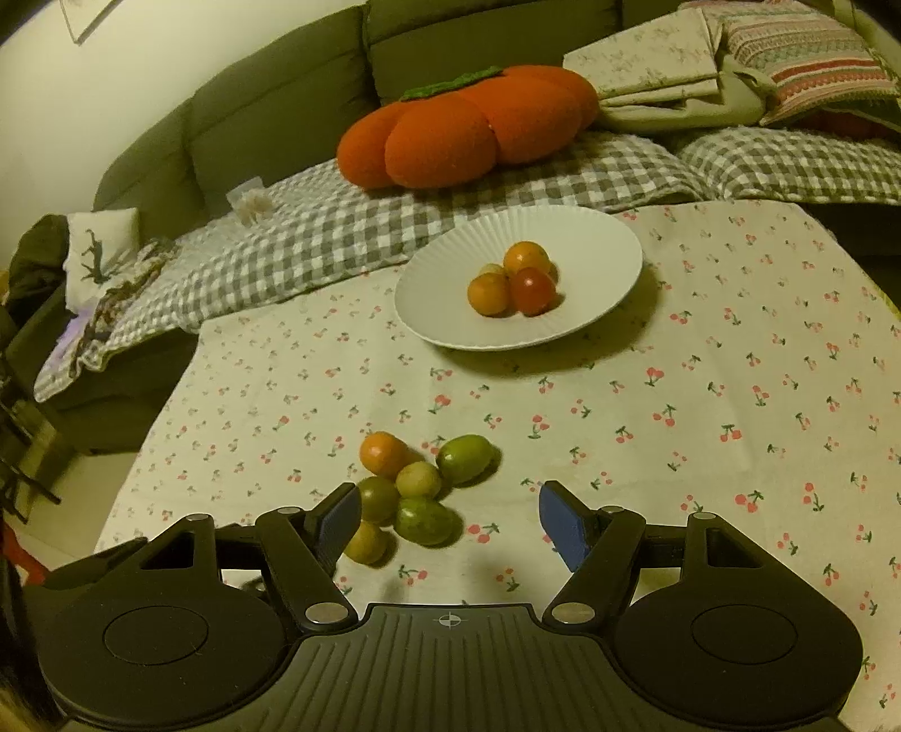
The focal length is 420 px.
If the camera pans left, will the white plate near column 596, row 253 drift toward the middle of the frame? No
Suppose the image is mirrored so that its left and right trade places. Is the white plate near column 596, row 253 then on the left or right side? Left
